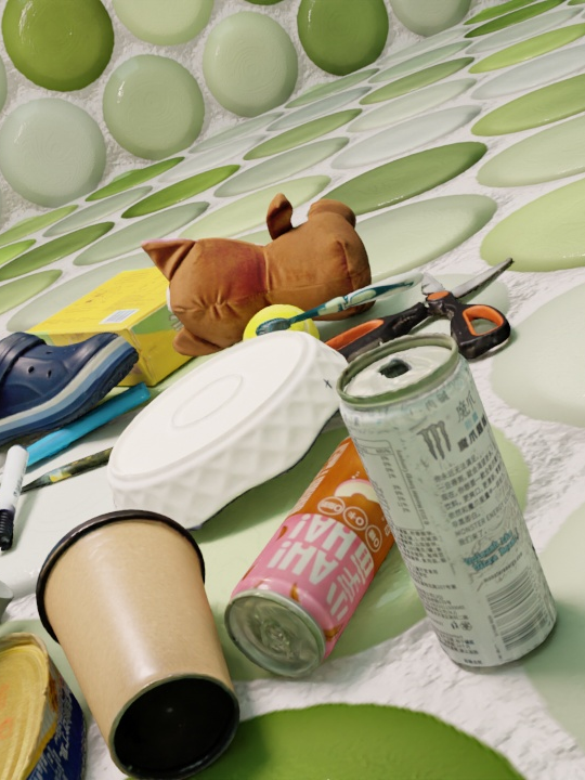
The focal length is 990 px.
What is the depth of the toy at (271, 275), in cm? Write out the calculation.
Edges: (168, 305), (359, 235)
Real span ≈ 18.6 cm
Span in the image = √((359 - 168)² + (305 - 235)²) = 203 px
Depth = focal length · real span / span in the image = 990 · 18.6 / 203 = 90.7 cm
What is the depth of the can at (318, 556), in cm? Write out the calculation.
Edges: (370, 480), (244, 655)
Real span ≈ 11.7 cm
Span in the image = √((370 - 244)² + (655 - 480)²) = 216 px
Depth = focal length · real span / span in the image = 990 · 11.7 / 216 = 53.6 cm
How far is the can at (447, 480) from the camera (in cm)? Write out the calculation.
Edges: (388, 341), (504, 663)
Real span ≈ 15.2 cm
Span in the image = √((504 - 388)² + (663 - 341)²) = 342 px
Depth = focal length · real span / span in the image = 990 · 15.2 / 342 = 44.0 cm
